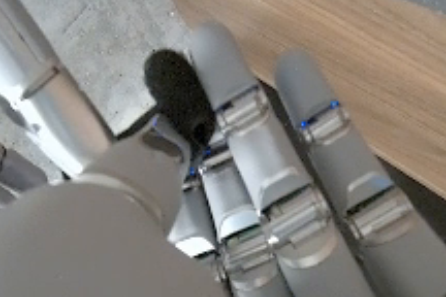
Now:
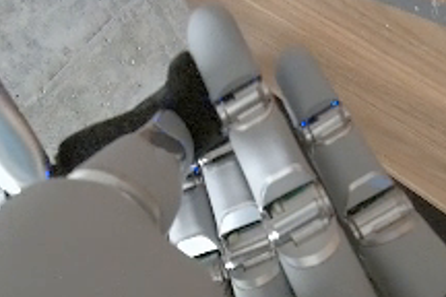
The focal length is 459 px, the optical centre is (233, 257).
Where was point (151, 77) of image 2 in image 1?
[131, 65]
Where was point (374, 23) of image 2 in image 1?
[363, 8]
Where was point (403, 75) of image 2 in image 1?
[393, 59]
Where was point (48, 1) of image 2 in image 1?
out of view
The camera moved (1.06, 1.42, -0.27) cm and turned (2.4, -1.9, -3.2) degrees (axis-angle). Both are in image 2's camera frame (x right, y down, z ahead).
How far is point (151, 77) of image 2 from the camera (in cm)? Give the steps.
Match in image 1: (131, 65)
Lens distortion: small, but non-square pixels can throw off triangulation
Depth ≈ 78.6 cm
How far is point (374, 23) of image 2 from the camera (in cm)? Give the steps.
Match in image 1: (363, 8)
Lens distortion: small, but non-square pixels can throw off triangulation
Depth ≈ 38.1 cm
